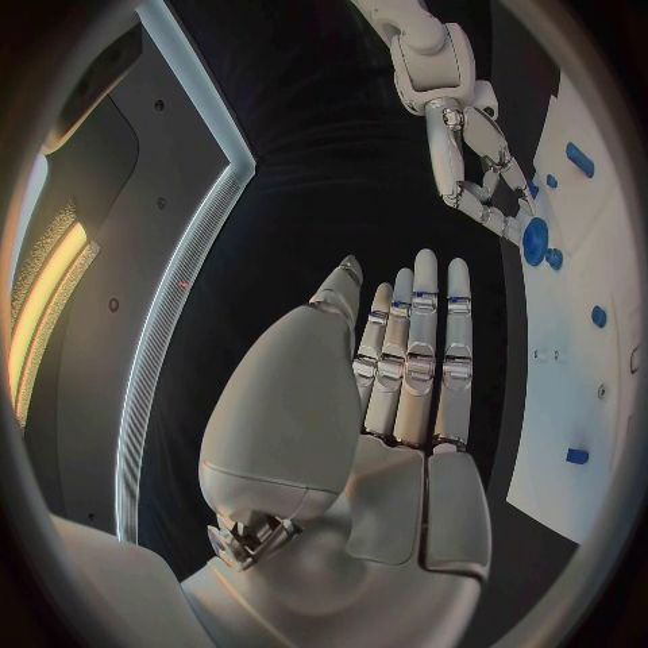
1. Estimate depth: the spot at (288,278).
It's about 86.8 centimetres away.
2. What depth would a depth sensor at the camera report for the spot at (324,149)?
Around 106.1 centimetres.
3. Report the depth value at the spot at (165,347).
The camera is 108.5 centimetres from the spot at (165,347).
4. Please compute the straight-line distance between the spot at (284,157) and the spot at (165,347).
About 150.7 centimetres, straight-line.
5. Which is the more faraway one, the spot at (284,157) or the spot at (209,311)?
That would be the spot at (284,157).
6. Let me know the depth of the spot at (201,380).
Its depth is about 88.5 centimetres.
7. How far away from the viewer does the spot at (312,170) sit?
Maybe 107.9 centimetres.
